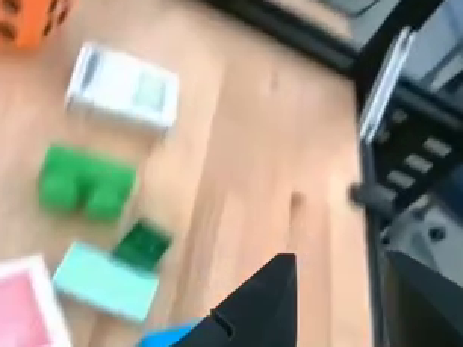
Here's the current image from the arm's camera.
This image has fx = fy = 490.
* **the green block at [87, 182] end-to-end length (centimetres):** 6.1
* **width (the green block at [87, 182]) (centimetres):** 4.1
* **the green block at [87, 182] distance from lens (centimetres):** 35.1
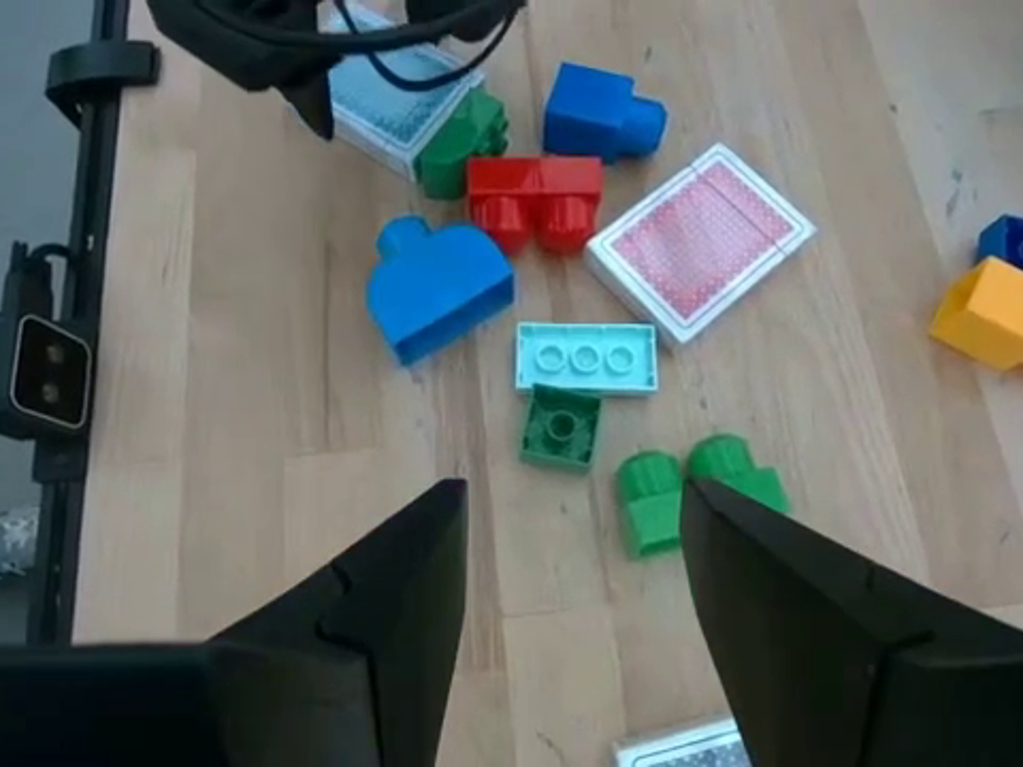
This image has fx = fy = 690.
* **width (the playing card at [680, 256]) (centimetres):** 6.4
* **the playing card at [680, 256] distance from lens (centimetres):** 32.3
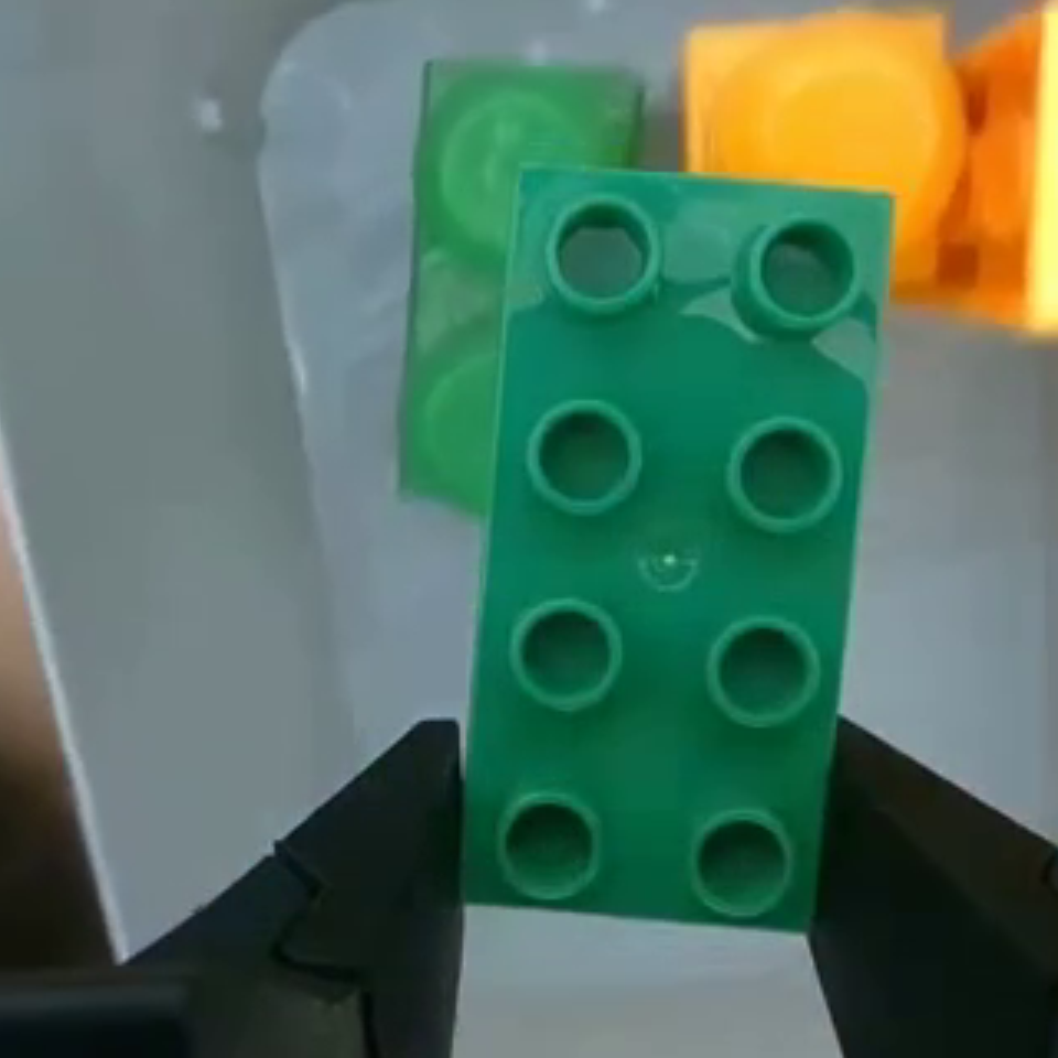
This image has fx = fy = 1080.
* **the yellow block at [818, 94] distance from lens (centimetres):** 10.8
